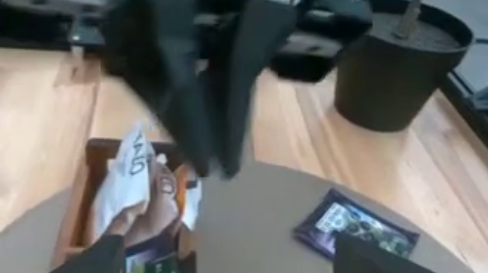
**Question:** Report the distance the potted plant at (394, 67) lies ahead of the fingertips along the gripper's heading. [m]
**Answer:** About 0.330 metres, forward only.

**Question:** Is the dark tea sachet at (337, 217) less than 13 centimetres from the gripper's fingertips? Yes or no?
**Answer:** No.

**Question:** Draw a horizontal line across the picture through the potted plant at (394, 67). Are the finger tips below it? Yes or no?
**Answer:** Yes.

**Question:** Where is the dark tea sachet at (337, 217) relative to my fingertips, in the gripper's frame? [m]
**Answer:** It's 0.102 metres to the right, 0.106 metres down and 0.241 metres forward in the gripper's frame.

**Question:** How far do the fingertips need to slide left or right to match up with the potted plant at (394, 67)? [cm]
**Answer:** About 16.6 centimetres to the right.

